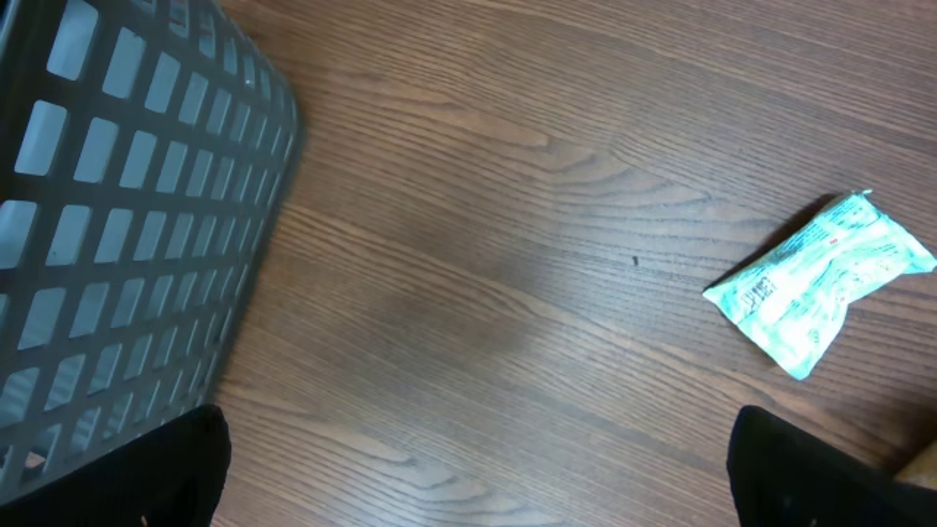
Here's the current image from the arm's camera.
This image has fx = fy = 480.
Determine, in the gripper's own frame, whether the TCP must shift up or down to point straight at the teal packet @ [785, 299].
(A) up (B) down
(B)
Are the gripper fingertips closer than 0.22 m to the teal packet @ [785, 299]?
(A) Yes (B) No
(B)
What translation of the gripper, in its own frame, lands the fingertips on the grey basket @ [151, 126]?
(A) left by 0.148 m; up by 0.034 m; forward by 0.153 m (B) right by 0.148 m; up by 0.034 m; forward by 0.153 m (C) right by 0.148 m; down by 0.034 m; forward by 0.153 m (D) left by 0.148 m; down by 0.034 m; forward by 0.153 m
(A)
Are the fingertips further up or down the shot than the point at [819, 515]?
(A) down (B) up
(B)
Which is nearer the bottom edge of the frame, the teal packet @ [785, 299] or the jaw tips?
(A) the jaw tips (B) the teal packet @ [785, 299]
(A)
